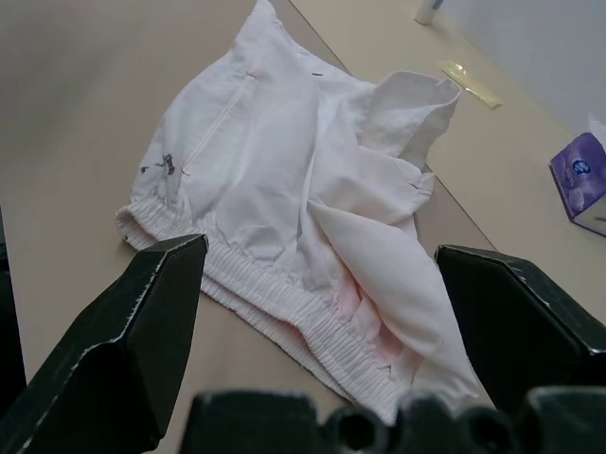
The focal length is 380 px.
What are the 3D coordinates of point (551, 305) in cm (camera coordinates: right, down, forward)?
(4.2, 1.3, 6.2)

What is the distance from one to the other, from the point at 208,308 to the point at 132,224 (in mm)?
67

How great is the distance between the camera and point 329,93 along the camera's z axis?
1.241 ft

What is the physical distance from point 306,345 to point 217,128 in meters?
0.163

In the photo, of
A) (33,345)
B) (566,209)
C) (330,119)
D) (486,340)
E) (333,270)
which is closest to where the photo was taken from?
(486,340)

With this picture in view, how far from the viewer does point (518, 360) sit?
2.62 inches

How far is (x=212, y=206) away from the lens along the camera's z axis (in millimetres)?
232

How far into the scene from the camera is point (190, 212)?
0.734 feet

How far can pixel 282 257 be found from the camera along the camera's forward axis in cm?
23.9

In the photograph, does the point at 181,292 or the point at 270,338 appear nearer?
the point at 181,292

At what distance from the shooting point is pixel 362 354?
0.733 feet

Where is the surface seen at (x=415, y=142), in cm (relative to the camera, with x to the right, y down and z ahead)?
(10.2, -7.3, 32.9)

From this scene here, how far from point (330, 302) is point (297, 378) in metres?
0.050

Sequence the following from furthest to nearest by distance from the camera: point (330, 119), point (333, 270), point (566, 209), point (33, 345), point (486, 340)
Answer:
1. point (566, 209)
2. point (330, 119)
3. point (333, 270)
4. point (33, 345)
5. point (486, 340)

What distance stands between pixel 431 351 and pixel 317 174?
0.464ft

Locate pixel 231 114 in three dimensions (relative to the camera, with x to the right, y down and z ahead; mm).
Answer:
(-52, -85, 287)

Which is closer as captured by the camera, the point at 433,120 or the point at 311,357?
the point at 311,357

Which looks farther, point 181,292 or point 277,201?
point 277,201

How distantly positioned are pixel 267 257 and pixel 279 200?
41 mm

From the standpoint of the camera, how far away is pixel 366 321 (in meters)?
0.236

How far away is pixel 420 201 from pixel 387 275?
10.4 cm

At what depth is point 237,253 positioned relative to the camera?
228 millimetres

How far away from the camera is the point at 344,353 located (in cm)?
22.1
